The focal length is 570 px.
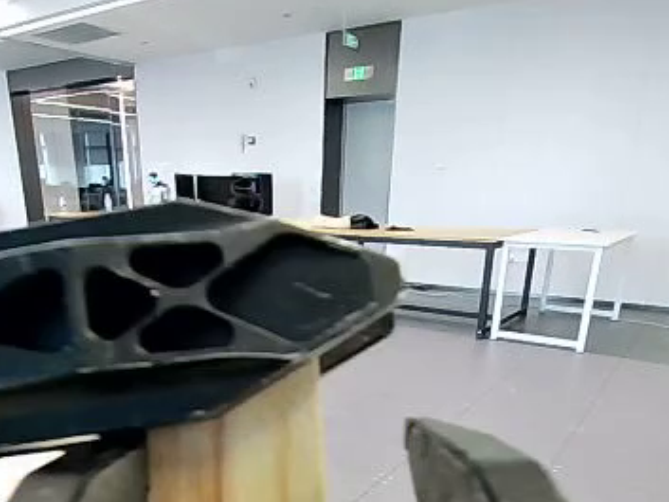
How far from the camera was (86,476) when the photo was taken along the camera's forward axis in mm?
69

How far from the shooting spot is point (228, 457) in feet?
0.287

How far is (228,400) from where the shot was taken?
78 mm

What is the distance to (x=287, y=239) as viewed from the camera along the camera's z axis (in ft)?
0.294

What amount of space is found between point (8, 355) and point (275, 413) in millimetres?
41

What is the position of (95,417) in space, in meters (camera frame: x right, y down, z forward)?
(-0.035, 0.024, 0.078)

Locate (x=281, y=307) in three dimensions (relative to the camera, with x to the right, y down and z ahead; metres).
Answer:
(-0.008, 0.008, 0.085)

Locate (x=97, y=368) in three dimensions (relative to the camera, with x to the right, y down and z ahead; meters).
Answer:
(-0.033, 0.016, 0.077)

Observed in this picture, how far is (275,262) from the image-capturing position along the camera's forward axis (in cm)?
8.9

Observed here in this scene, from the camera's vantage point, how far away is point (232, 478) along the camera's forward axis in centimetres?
8.7

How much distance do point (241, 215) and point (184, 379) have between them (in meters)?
0.026

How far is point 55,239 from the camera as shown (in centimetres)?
8.5

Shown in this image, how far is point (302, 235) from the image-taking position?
0.090 meters

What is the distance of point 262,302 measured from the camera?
85mm
